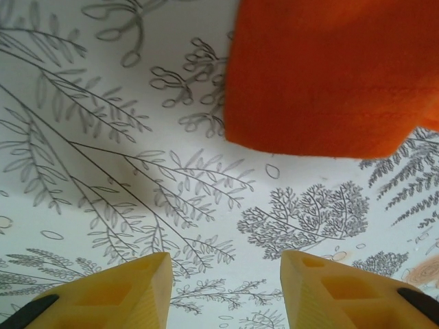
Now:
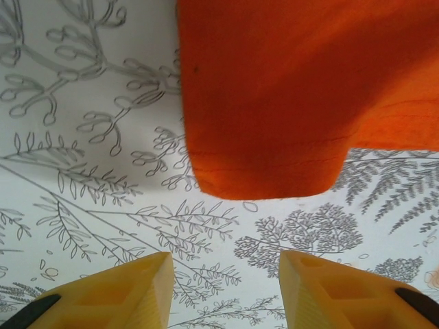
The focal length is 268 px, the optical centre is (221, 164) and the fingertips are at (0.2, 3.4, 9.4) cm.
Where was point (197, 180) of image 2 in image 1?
[224, 124]
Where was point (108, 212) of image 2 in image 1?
[100, 149]
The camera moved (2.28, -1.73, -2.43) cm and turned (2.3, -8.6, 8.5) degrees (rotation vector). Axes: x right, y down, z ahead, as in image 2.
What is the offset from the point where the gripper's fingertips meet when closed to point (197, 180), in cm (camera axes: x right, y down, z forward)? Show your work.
Match in image 1: (224, 124)
Lens distortion: small
With the camera's turn undone = (224, 124) rotated by (-2.3, 8.6, -8.5) degrees = (259, 132)
Parallax in x = 259 - 197 = 62 px
Pixels from centre = 259 - 221 = 38 px
Depth = (focal length * move right - pixels from centre * move ahead) / parallax = (268 * 2.28 - 38 * (-2.43)) / 62 = (611.04 - (-92.34)) / 62 = 703.38 / 62 = 11.3 cm
Right of the camera = (x - centre x) * depth / focal length = (197 - 221) * 11.3 / 268 = -1.0 cm
Down from the camera = (y - centre y) * depth / focal length = (180 - 164) * 11.3 / 268 = 0.7 cm
Offset = (right, down, depth) - fingertips = (-1.0, 0.7, 11.3) - (0.2, 3.4, 9.4) = (-1.2, -2.7, 1.9) cm
If I closed now, would that point be between the fingertips? no
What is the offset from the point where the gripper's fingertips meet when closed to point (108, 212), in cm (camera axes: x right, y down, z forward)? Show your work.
Match in image 1: (100, 149)
Lens distortion: small
With the camera's turn undone = (100, 149) rotated by (-2.3, 8.6, -8.5) degrees = (146, 174)
Parallax in x = 146 - 108 = 38 px
Pixels from centre = 146 - 221 = -75 px
Depth = (focal length * move right - pixels from centre * move ahead) / parallax = (268 * 2.28 - (-75) * (-2.43)) / 38 = (611.04 - 182.25) / 38 = 428.79 / 38 = 11.3 cm
Right of the camera = (x - centre x) * depth / focal length = (108 - 221) * 11.3 / 268 = -4.8 cm
Down from the camera = (y - centre y) * depth / focal length = (212 - 164) * 11.3 / 268 = 2.0 cm
Offset = (right, down, depth) - fingertips = (-4.8, 2.0, 11.3) - (0.2, 3.4, 9.4) = (-5.0, -1.4, 1.9) cm
If I closed now, would that point be between the fingertips? no
